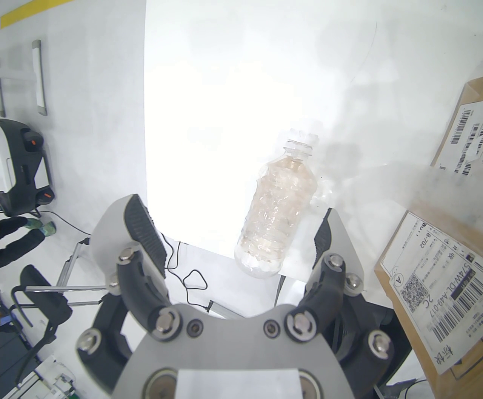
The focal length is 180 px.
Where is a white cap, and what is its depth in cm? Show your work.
Position in the image: (299, 136)
Opposite edges: (288, 133), (318, 141)
Size in pixels = sqrt((318 - 288)^2 + (141 - 133)^2) = 31 px
Physical size: about 3.7 cm
Depth = focal length * physical size / size in pixels = 180 * 3.7 / 31 = 21.5 cm
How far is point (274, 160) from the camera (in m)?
0.238
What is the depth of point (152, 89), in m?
0.255
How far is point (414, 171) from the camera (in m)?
0.192
